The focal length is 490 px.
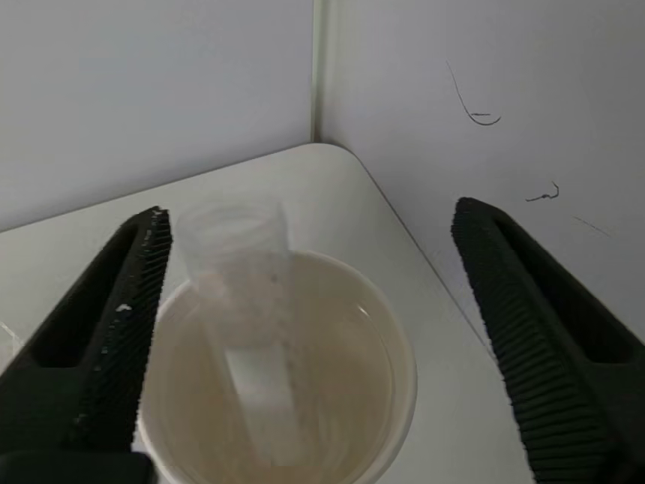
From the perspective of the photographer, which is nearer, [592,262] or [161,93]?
[592,262]

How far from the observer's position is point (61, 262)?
0.849 feet

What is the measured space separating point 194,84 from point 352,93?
0.287 ft

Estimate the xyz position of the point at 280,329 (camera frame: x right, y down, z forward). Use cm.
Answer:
(-1.3, 2.7, 15.3)

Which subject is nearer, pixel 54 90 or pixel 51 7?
pixel 51 7

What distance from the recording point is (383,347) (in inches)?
5.61

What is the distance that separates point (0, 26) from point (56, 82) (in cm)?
3.4

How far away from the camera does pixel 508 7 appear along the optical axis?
152mm

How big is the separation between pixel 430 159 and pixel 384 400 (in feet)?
0.40

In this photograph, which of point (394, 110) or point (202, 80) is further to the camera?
point (202, 80)

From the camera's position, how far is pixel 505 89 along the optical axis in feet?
0.54

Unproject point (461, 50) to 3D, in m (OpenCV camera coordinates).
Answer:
(0.049, -0.068, 0.177)

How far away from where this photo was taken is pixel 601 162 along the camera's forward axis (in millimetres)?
139

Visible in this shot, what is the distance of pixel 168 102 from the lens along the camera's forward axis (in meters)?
0.26

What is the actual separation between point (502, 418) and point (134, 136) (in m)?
0.23

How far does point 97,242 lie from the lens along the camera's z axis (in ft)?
0.88

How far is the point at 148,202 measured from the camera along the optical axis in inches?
11.22

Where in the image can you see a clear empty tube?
[248,315]
